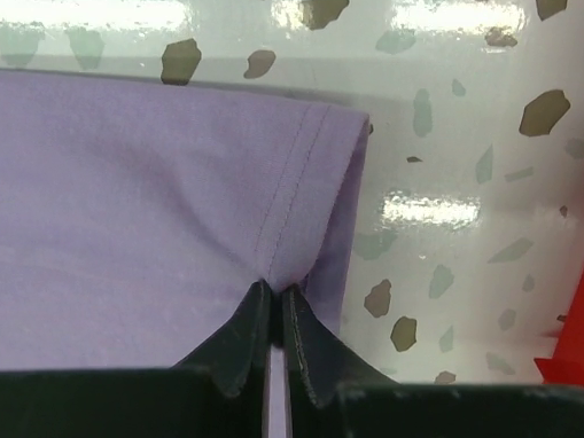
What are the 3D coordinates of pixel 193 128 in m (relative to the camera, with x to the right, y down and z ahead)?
(-0.033, -0.030, 0.150)

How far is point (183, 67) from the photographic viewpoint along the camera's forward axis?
0.585 feet

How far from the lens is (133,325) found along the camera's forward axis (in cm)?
17.6

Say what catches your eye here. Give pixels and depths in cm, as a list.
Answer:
- hem (301, 198): 14.5 cm

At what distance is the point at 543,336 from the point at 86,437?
0.226 meters

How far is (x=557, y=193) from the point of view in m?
0.183

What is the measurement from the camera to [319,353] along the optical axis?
0.274 feet

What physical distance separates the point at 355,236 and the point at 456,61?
0.080 metres

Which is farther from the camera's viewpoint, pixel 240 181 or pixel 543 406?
pixel 240 181

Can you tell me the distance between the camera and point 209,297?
16.5cm

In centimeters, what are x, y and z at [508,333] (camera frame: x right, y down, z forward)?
(10.1, 5.3, 21.1)

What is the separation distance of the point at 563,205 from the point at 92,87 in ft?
0.615

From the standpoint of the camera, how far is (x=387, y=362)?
0.225 m

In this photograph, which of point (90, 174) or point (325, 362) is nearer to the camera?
point (325, 362)

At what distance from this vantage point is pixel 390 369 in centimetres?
22.6

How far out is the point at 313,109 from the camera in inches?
5.70

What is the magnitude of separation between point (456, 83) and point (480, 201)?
0.161 feet

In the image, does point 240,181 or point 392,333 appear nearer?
point 240,181
